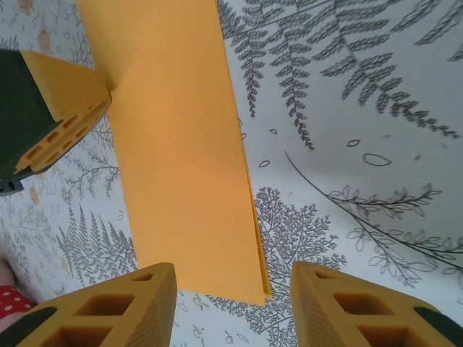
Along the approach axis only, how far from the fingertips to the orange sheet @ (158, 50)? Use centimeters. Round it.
8
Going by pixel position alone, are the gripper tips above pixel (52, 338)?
yes
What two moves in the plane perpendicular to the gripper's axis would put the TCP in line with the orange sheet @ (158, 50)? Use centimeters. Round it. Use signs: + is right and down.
-4, -6
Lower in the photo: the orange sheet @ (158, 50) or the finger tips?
the finger tips
